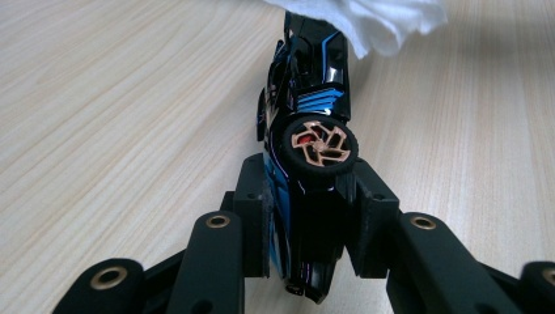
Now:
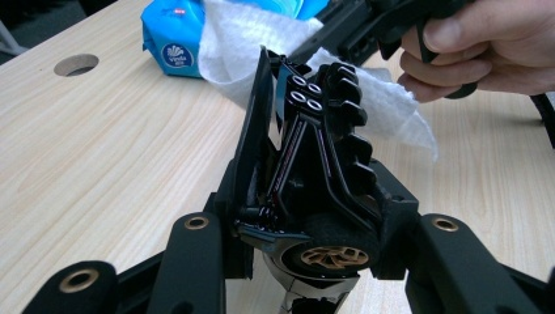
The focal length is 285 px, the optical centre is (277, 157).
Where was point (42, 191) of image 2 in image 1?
[64, 84]
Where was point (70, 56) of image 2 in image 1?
out of view
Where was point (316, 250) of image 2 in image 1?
on the gripper
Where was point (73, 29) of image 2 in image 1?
out of view
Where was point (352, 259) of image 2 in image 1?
on the gripper
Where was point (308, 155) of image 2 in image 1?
moved
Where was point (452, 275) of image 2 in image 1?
on the gripper
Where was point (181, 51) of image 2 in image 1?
out of view
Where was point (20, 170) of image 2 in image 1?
[41, 65]
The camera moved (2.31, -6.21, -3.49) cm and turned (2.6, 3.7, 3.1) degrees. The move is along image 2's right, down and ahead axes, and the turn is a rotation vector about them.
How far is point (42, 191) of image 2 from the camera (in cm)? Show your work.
Same point in image 1: (64, 84)
Lens distortion: small
With the camera's turn undone = (64, 84) rotated by (-2.6, -3.7, -3.1) degrees = (33, 107)
Parallax in y = 107 - 191 = -84 px
Pixels from centre = 107 - 157 = -50 px
Depth = (focal length × move down - pixels from centre × move ahead) / parallax = (285 × (-6.21) - (-50) × (-3.49)) / (-84) = (-1769.85 - 174.5) / (-84) = -1944.35 / (-84) = 23.1 cm
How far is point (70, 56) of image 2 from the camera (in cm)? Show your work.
Same point in image 1: out of view, so can't triangulate
Estimated depth ≈ 35.4 cm
